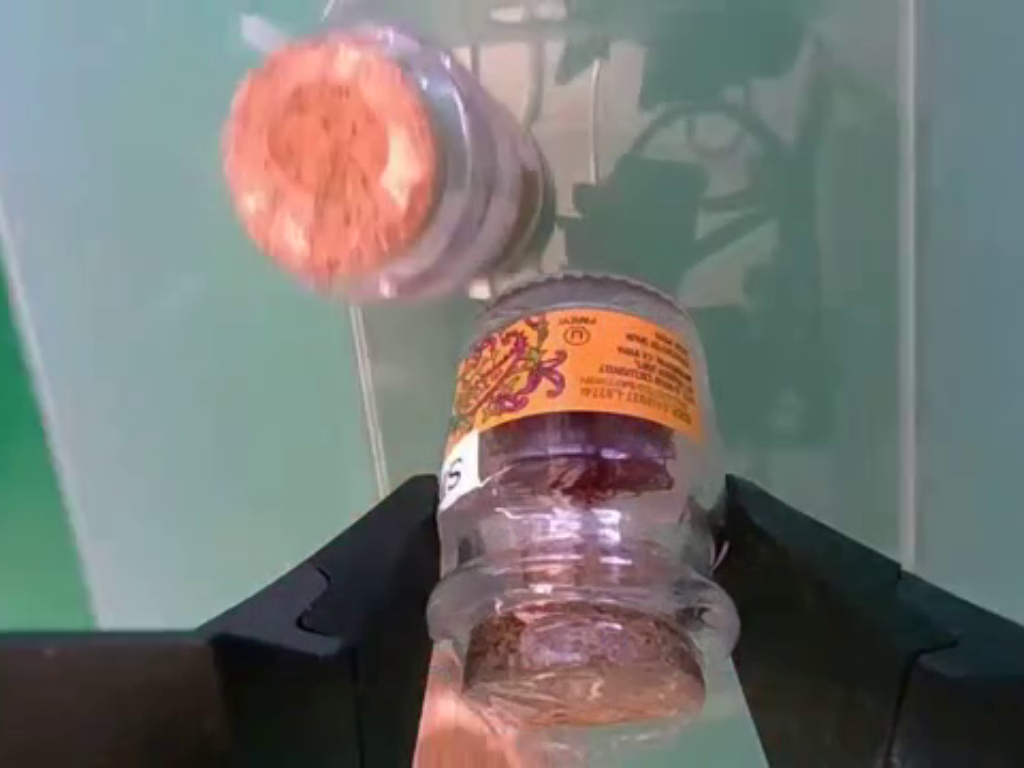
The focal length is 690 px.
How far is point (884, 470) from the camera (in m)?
0.150
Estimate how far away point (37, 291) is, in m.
0.173
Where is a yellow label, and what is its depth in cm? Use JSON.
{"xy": [598, 361], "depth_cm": 8.8}
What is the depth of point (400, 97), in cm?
8.5
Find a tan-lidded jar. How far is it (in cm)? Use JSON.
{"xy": [583, 615], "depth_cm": 7.4}
